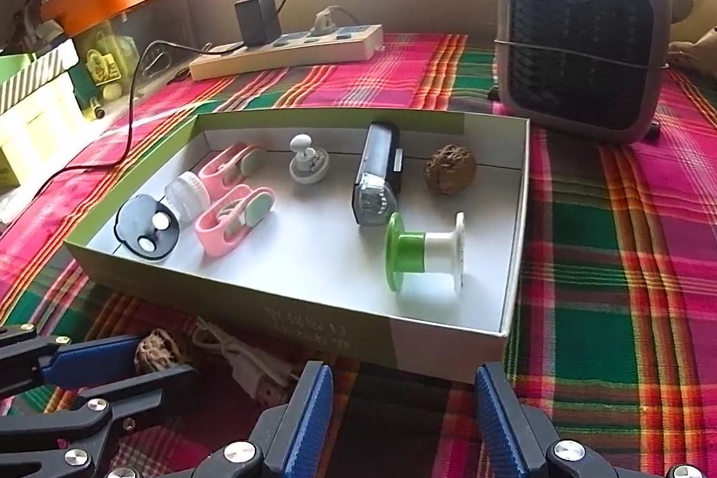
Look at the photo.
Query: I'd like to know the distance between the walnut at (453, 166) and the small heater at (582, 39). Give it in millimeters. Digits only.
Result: 125
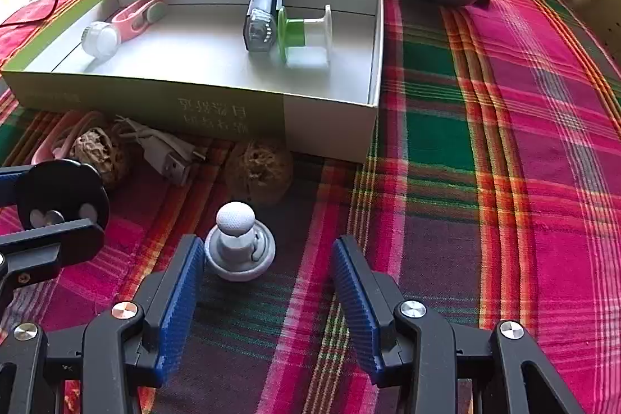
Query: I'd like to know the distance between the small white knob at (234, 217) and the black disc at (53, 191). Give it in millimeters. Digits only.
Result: 84
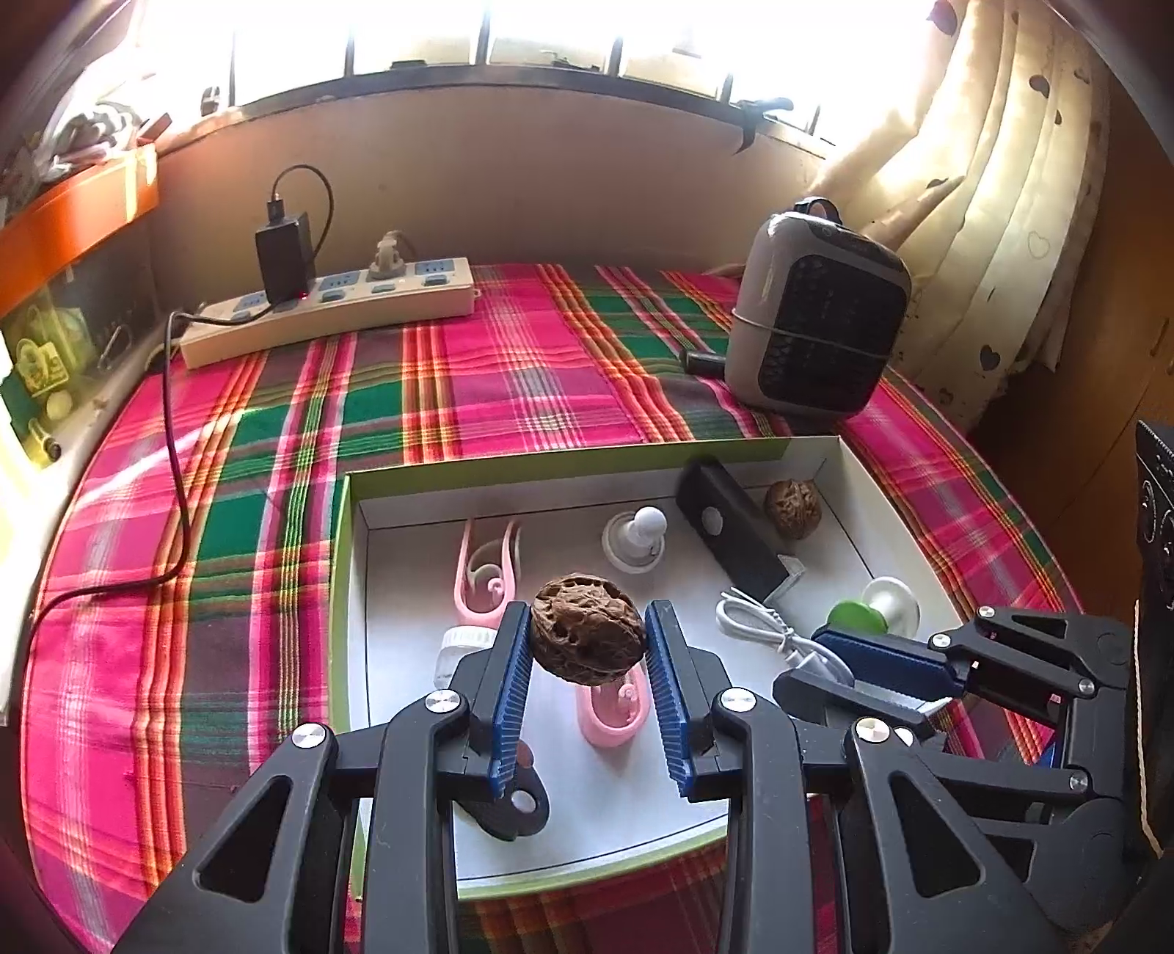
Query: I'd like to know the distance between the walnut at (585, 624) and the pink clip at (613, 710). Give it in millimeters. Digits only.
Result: 49
